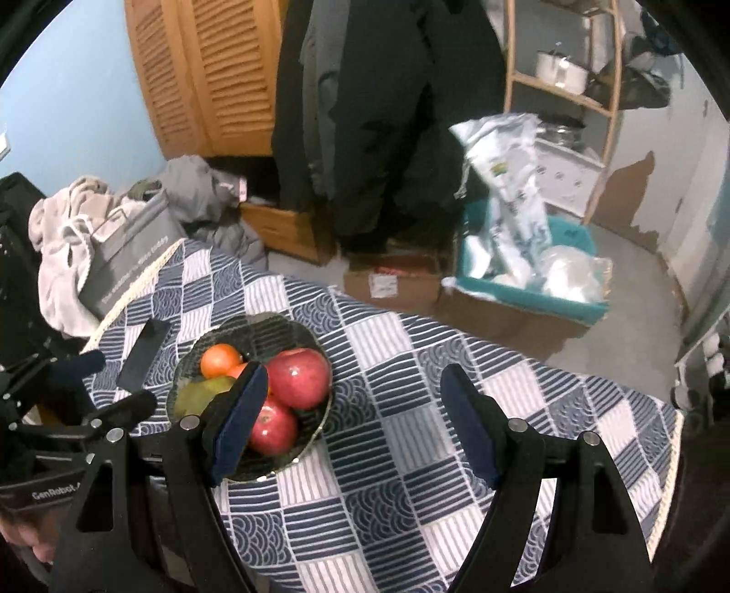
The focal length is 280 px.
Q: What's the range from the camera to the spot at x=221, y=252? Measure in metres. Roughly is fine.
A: Roughly 0.53 metres.
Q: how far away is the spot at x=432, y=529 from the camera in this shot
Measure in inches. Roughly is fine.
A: The spot at x=432, y=529 sits about 9 inches away.
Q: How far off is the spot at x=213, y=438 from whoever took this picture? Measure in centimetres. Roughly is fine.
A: It's 7 centimetres away.
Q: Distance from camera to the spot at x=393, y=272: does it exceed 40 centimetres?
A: Yes
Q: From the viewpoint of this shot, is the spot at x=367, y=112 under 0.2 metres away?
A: No
